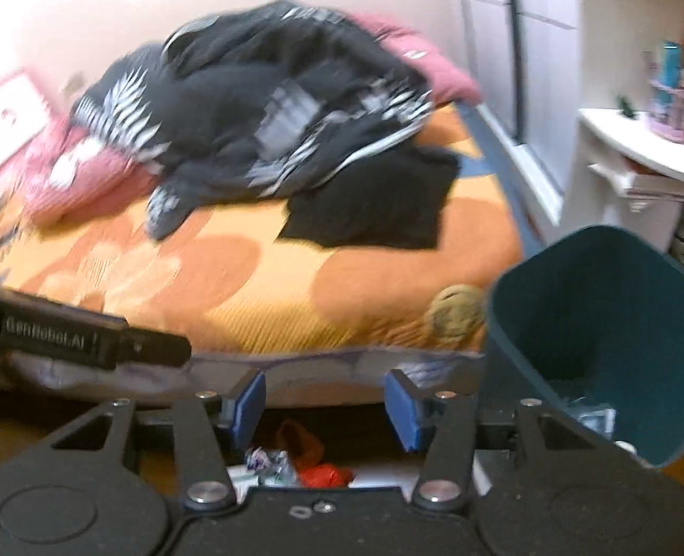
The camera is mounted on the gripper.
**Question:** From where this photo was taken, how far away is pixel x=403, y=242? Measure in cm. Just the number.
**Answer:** 46.8

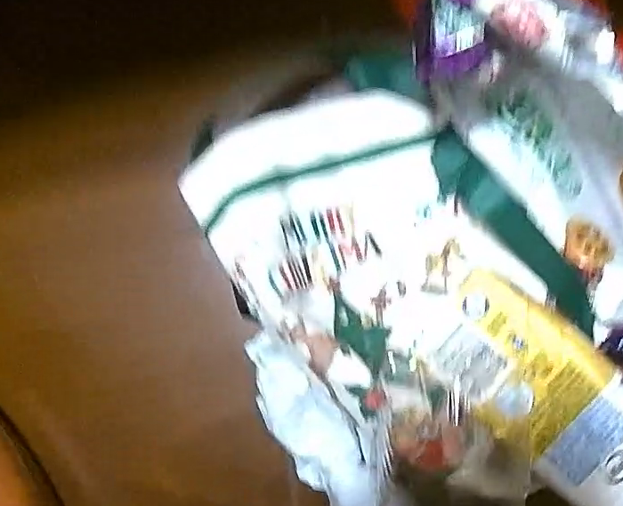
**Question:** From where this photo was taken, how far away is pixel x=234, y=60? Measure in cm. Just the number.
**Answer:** 31.7

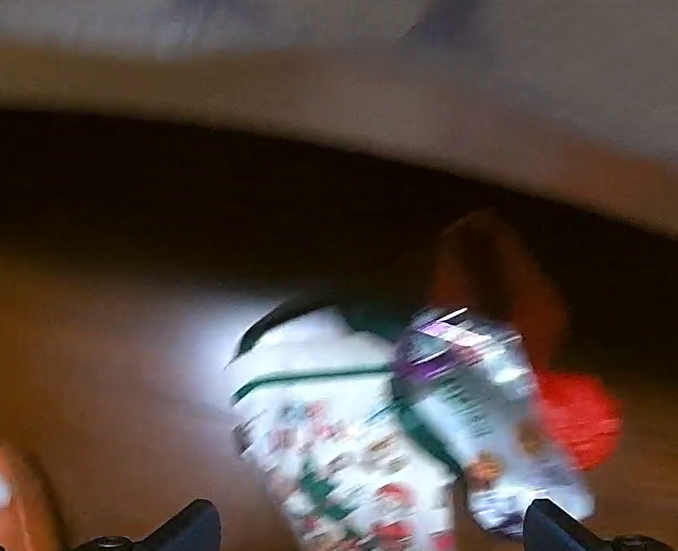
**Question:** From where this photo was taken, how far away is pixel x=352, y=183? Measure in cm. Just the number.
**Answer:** 43.4

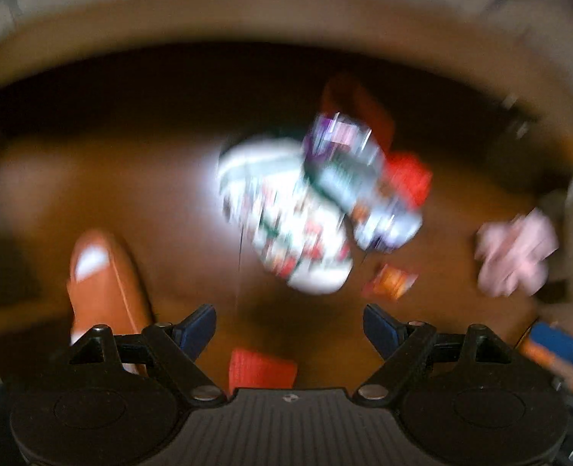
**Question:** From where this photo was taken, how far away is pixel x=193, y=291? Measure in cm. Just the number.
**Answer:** 35.4

